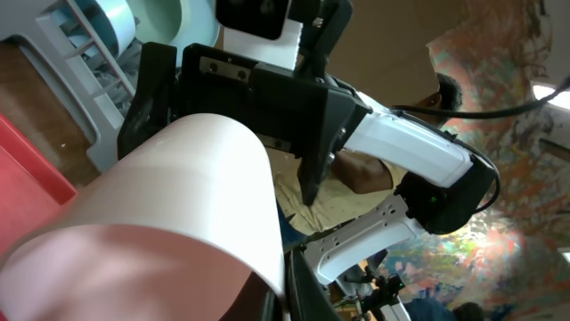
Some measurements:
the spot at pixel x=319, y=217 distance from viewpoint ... 1034 mm
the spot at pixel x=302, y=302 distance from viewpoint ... 61 mm
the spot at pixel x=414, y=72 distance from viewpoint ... 907 mm
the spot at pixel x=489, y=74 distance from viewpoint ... 2309 mm
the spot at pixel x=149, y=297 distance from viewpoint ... 102 mm
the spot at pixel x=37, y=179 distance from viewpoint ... 299 mm
